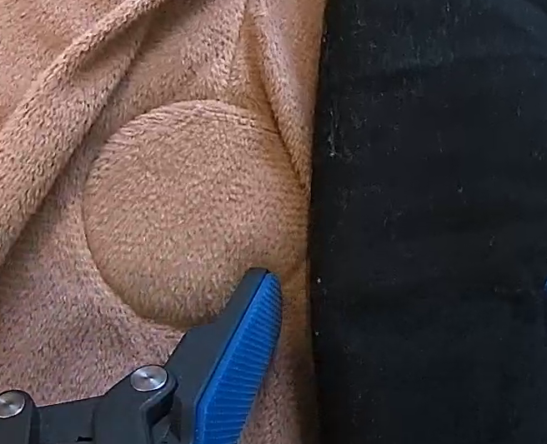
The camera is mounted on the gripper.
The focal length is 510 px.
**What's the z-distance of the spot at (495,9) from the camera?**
Looking through the camera, the spot at (495,9) is about 14 cm away.

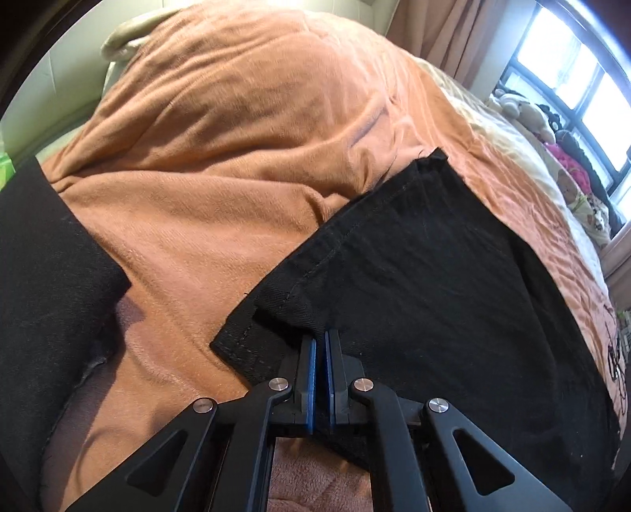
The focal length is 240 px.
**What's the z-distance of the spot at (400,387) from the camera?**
Looking through the camera, the spot at (400,387) is about 12 cm away.

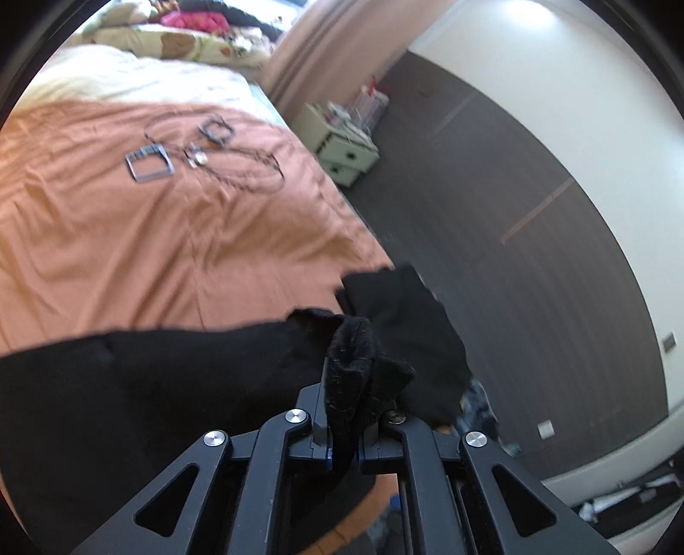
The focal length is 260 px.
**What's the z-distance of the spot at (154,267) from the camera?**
Looking through the camera, the spot at (154,267) is about 30 cm away.

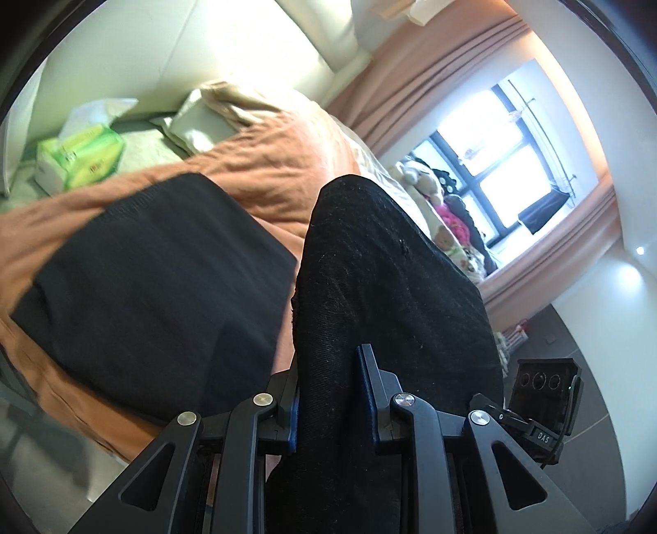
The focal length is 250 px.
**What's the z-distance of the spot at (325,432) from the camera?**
Looking through the camera, the spot at (325,432) is about 9 cm away.

